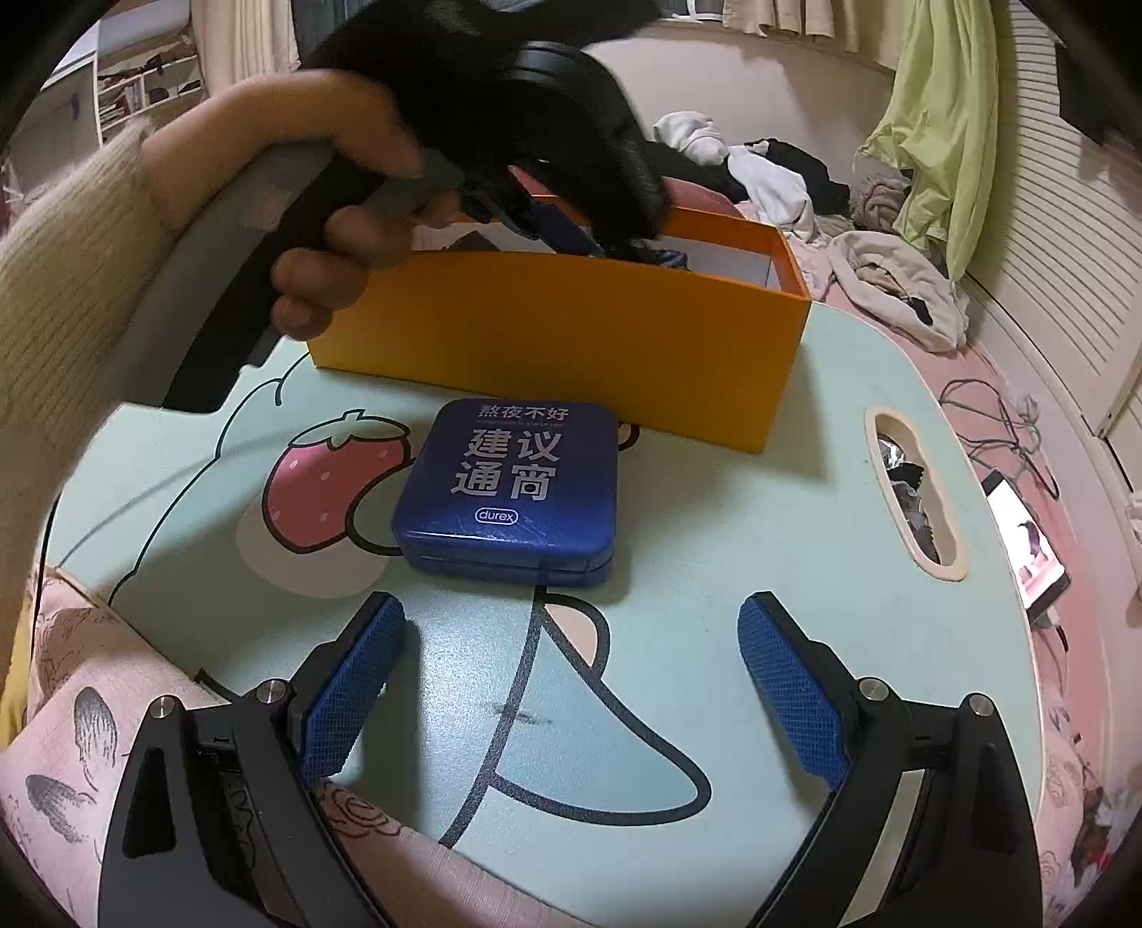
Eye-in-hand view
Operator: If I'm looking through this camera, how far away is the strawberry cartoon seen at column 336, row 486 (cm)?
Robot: 15.6 cm.
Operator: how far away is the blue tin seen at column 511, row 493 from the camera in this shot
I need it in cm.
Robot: 12.4 cm.
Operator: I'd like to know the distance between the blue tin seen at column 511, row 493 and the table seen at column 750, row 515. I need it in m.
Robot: 0.081 m.
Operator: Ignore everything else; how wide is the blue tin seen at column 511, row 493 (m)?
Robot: 0.064 m.
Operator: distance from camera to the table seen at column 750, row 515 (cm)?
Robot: 14.2 cm.
